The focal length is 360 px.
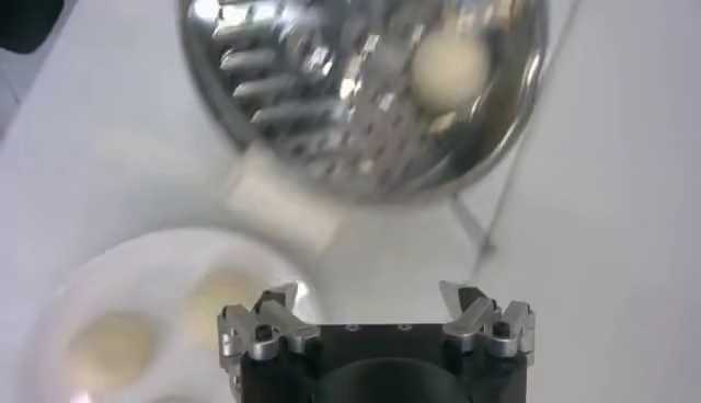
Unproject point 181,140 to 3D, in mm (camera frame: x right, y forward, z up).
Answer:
(-195, 407, 76)

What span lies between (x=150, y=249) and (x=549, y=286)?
0.580 metres

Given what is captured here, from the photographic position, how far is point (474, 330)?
0.152 meters

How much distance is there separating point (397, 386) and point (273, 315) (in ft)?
0.221

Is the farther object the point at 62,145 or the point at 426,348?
the point at 62,145

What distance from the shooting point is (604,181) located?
55.4 cm

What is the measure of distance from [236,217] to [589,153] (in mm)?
531

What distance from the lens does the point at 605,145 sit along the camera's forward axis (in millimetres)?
544

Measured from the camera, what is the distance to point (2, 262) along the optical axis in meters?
0.354

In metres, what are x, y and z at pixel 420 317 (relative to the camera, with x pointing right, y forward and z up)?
(0.099, 0.533, -0.161)

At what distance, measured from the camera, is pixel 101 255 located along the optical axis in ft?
1.230

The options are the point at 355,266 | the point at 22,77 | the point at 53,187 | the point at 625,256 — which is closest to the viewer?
the point at 53,187

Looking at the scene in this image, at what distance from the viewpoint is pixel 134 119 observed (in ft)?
1.277

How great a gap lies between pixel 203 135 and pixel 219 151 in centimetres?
2.5

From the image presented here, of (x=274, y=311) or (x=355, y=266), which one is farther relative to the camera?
(x=355, y=266)

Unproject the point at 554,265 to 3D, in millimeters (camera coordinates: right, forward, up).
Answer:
(331, 589, -94)

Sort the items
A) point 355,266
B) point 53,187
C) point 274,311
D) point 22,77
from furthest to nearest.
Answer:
point 22,77 > point 355,266 > point 53,187 > point 274,311

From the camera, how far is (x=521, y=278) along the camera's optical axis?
0.582 m

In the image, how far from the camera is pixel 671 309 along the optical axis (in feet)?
1.808

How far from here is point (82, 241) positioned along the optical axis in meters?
0.377

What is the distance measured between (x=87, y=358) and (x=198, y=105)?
0.983 ft

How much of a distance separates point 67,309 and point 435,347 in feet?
1.317

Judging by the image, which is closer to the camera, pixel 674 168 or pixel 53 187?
pixel 53 187
